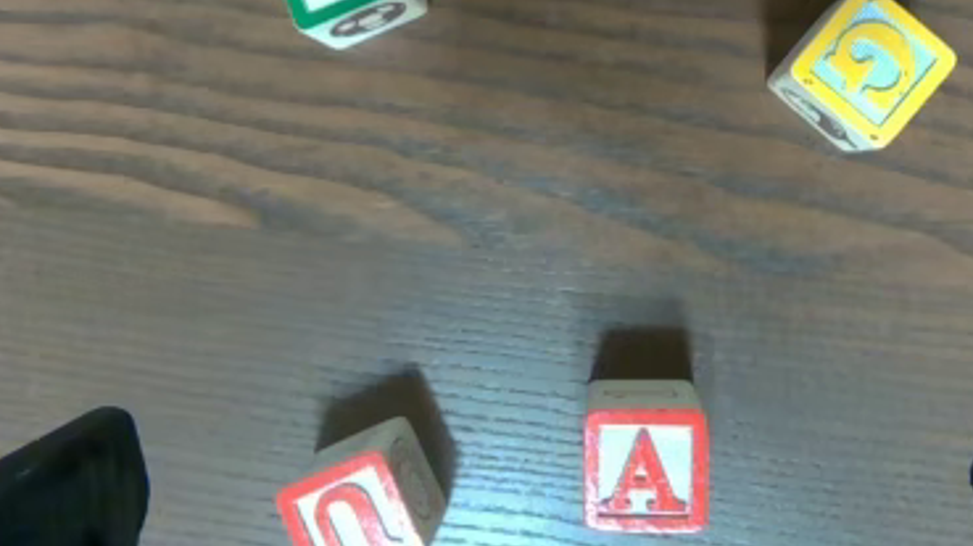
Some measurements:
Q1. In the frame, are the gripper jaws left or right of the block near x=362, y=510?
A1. right

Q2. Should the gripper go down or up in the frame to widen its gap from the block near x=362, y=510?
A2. up

